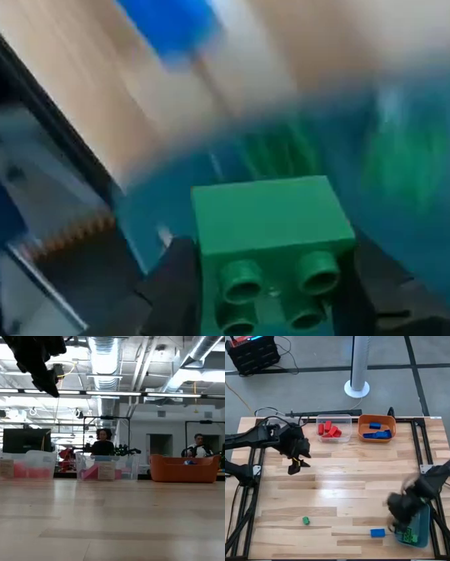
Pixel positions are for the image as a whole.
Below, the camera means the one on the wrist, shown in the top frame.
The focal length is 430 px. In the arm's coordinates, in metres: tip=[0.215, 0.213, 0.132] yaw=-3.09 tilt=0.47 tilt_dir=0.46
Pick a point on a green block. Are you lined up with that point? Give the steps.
Green block: at (272, 257)
Where the gripper would land: (238, 257)
Gap right in the picture ≈ 0.012 m
Gap up in the picture ≈ 0.014 m
Picture right, in the arm's axes = (cos(yaw), sin(yaw)) = (cos(-3.09), sin(-3.09)) = (-0.999, -0.052)
Picture up, in the arm's axes = (-sin(yaw), cos(yaw)) = (0.052, -0.999)
Move = gap right * picture right + gap up * picture up = 0.012 * (-0.999, -0.052) + 0.014 * (0.052, -0.999) = (-0.011, -0.015) m
Target = tip + move = (0.215, 0.213) + (-0.011, -0.015) = (0.204, 0.198) m
Distance to move = sqrt((-0.011)^2 + (-0.015)^2) = 0.019 m
Lined up (within 0.02 m)? 0.019 < 0.02, so yes
